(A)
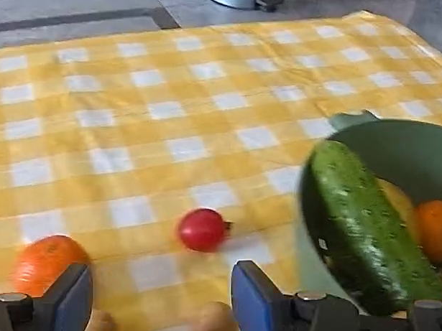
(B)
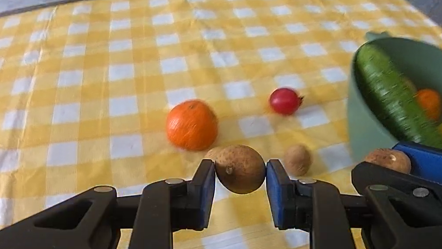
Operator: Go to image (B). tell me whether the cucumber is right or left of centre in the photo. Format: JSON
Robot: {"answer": "right"}
